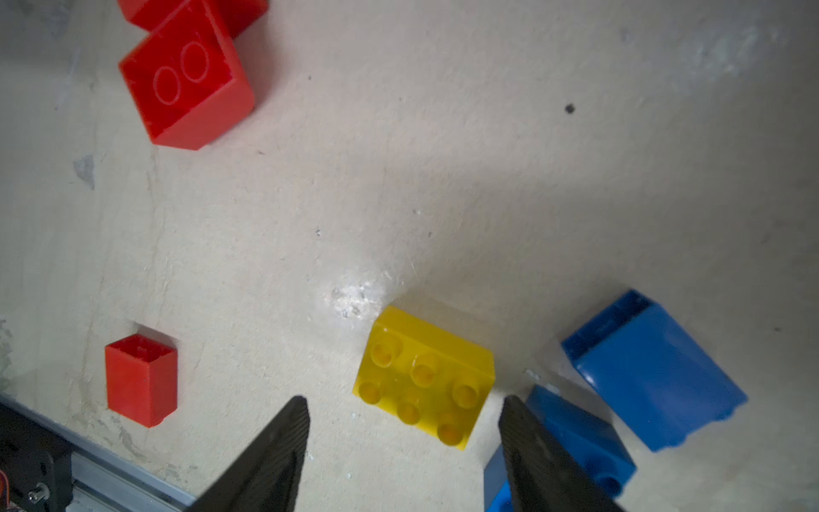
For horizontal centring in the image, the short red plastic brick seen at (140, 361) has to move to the right.
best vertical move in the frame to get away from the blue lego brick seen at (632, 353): down
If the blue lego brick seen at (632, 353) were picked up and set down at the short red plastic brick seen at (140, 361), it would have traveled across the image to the left.
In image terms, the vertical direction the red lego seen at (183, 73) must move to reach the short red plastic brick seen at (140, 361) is down.
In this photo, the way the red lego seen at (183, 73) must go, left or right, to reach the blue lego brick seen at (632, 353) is right.
